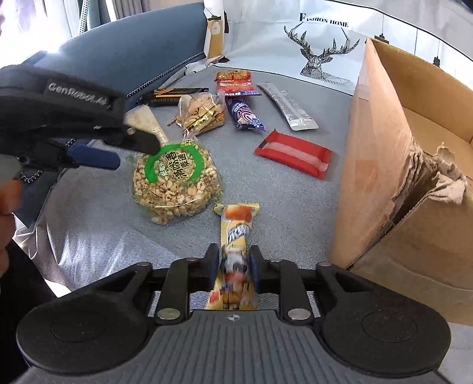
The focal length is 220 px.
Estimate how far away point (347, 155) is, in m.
0.224
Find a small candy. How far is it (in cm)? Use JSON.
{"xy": [245, 119], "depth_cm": 26.6}
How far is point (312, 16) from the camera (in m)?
0.386
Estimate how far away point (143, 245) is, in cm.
18.6
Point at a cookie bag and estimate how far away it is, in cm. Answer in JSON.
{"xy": [178, 182], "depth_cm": 19.0}
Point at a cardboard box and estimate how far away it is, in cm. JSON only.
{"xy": [404, 228], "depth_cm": 7.7}
